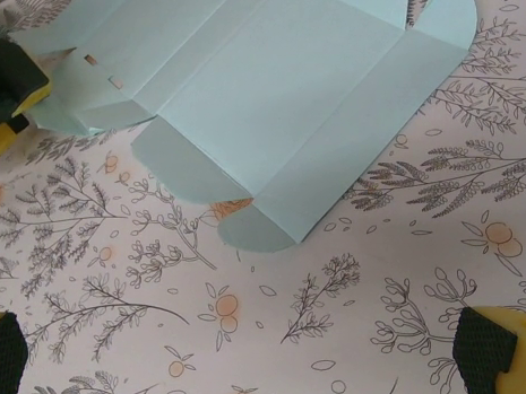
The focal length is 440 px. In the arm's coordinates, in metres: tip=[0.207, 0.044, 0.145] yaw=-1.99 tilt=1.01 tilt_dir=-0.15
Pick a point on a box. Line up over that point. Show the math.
Box: at (255, 84)
Going straight down, the gripper lands at: (354, 372)
Error right in the picture ≈ -0.040 m
Error up in the picture ≈ 0.180 m
Picture right, in the arm's axes = (cos(yaw), sin(yaw)) = (cos(-1.99), sin(-1.99)) = (-0.407, -0.913)
Picture up, in the arm's axes = (-sin(yaw), cos(yaw)) = (0.913, -0.407)
Move = error right × picture right + error up × picture up = -0.040 × (-0.407, -0.913) + 0.180 × (0.913, -0.407) = (0.181, -0.037) m
Target = tip + move = (0.207, 0.044) + (0.181, -0.037) = (0.388, 0.007) m
Length of the move = √(0.181² + (-0.037)²) = 0.185 m
Lined up to begin with (within 0.02 m)? 0.185 ≥ 0.02, so no
